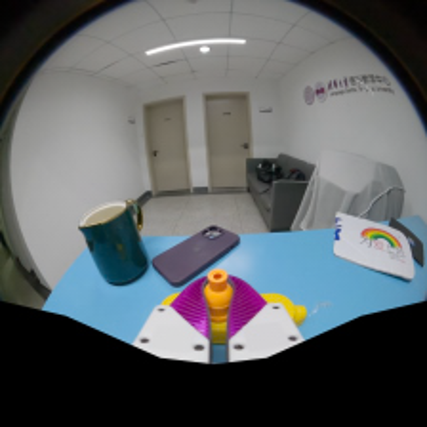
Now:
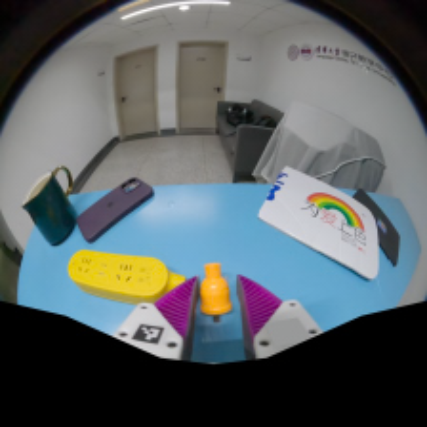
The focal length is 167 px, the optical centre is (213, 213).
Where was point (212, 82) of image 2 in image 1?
[239, 139]
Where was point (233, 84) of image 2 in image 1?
[259, 140]
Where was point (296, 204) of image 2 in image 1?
[355, 240]
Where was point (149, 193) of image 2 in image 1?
[236, 241]
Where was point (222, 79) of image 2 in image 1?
[248, 134]
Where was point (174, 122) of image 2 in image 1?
[206, 181]
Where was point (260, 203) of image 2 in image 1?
[330, 243]
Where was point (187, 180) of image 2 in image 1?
hidden
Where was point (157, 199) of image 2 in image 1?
[243, 246]
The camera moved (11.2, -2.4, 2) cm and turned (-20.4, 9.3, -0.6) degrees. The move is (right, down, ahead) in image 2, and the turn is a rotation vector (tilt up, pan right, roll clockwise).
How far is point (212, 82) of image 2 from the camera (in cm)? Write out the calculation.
Same point in image 1: (239, 139)
Lens distortion: too large to triangulate
Depth by eye ≈ 240.8 cm
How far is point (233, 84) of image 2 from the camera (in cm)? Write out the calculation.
Same point in image 1: (259, 140)
Lens distortion: too large to triangulate
Depth by eye ≈ 240.5 cm
